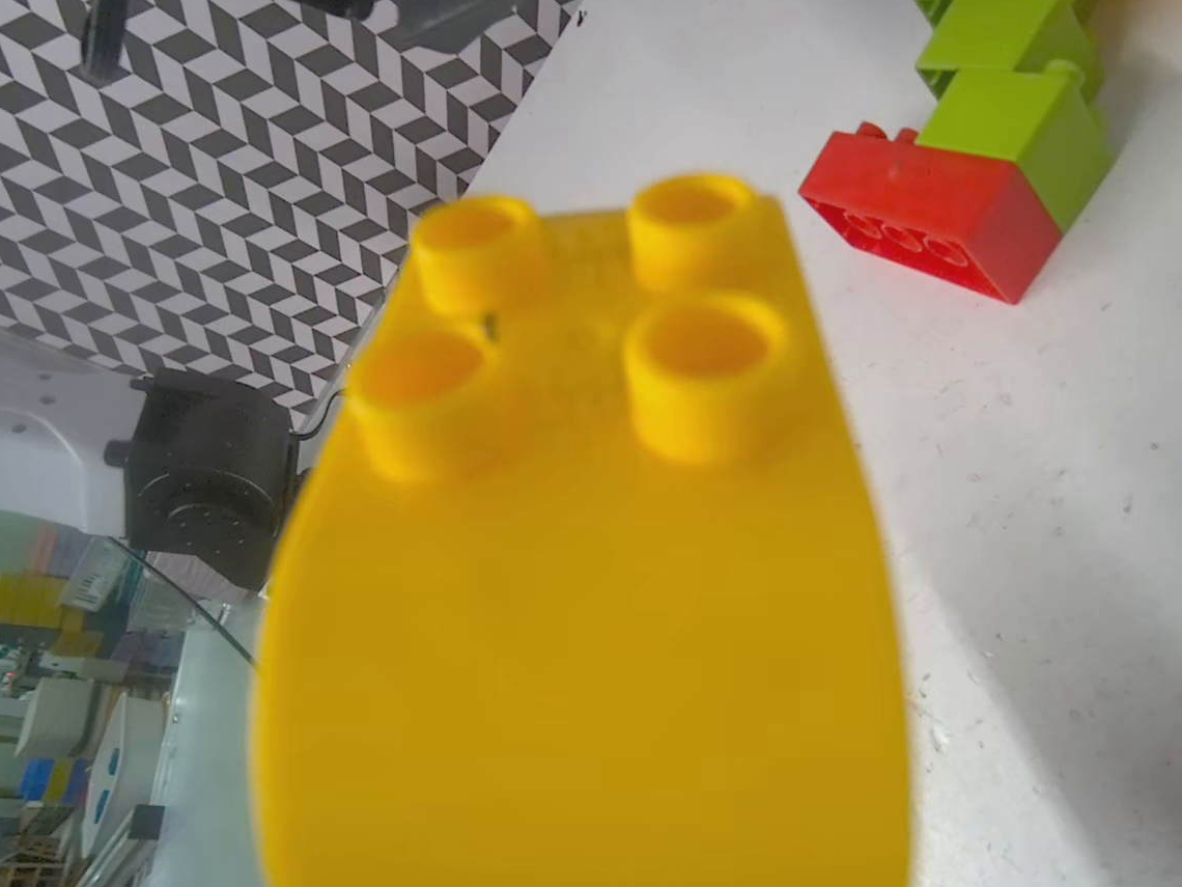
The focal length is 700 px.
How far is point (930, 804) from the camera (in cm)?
15.3
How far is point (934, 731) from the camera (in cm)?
15.7
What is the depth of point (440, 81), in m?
0.530
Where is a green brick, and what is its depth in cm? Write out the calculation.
Pixel: (1008, 115)
Opposite edges: (954, 79), (1106, 171)
Size in the image = √((1106 - 954)² + (171 - 79)²) = 178 px
Real size ≈ 4.1 cm
Depth = focal length · real size / size in the image = 700 · 4.1 / 178 = 16.1 cm
